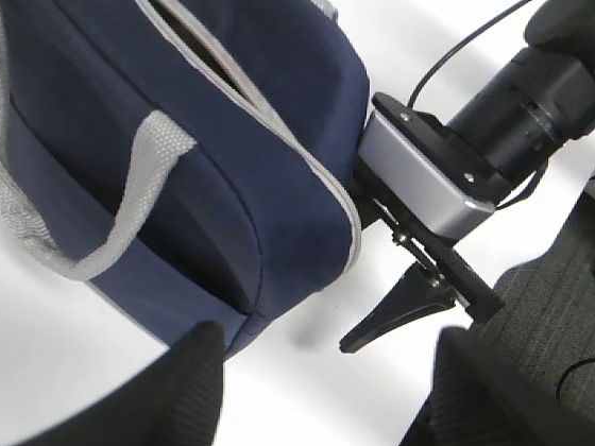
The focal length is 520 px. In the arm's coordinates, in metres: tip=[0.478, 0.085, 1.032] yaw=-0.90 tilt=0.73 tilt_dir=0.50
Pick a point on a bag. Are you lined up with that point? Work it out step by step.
Bag: at (183, 132)
Where the gripper would land, going straight down: (271, 417)
Gap right in the picture ~ -0.049 m
Gap up in the picture ~ 0.095 m
Picture right, in the arm's axes = (cos(yaw), sin(yaw)) = (cos(-0.90), sin(-0.90)) = (0.622, -0.783)
Picture up, in the arm's axes = (-sin(yaw), cos(yaw)) = (0.783, 0.622)
Move = gap right * picture right + gap up * picture up = -0.049 * (0.622, -0.783) + 0.095 * (0.783, 0.622) = (0.044, 0.097) m
Target = tip + move = (0.478, 0.085) + (0.044, 0.097) = (0.522, 0.182) m
Length of the move = sqrt(0.044**2 + 0.097**2) = 0.107 m
Lined up (within 0.02 m)? 0.107 >= 0.02, so no
